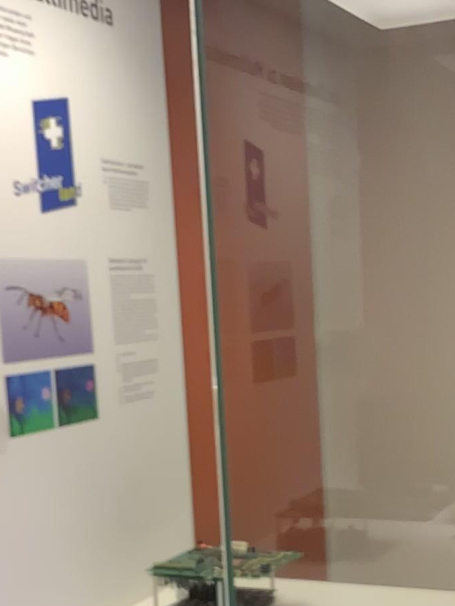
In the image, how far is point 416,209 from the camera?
2.47 m

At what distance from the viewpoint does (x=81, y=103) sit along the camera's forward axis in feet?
5.62

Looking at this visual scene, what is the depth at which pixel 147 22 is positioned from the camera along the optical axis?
198 cm

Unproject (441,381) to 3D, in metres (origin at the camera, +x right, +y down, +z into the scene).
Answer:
(0.49, 0.18, 2.44)

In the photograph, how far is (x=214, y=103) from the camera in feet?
7.19

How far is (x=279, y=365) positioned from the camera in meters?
2.39

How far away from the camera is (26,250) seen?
162 centimetres

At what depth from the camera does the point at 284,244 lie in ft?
7.80

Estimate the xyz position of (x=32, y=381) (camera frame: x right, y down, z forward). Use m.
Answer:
(-0.24, 0.10, 1.36)

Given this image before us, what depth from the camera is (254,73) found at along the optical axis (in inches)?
90.3

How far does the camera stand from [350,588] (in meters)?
1.75

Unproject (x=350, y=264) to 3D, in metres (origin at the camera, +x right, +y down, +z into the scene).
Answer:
(0.29, -0.09, 2.55)
